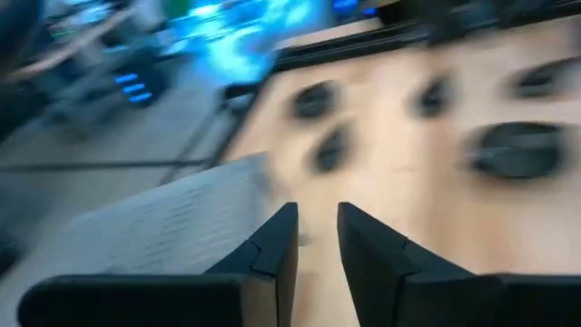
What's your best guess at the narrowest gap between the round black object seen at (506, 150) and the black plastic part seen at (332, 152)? 6.3 inches.
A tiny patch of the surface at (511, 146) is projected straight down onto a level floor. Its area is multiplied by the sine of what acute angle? 80°.
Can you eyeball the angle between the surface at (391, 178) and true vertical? 90°.
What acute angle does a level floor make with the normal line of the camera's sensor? 40°.
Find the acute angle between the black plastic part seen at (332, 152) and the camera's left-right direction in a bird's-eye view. 55°.
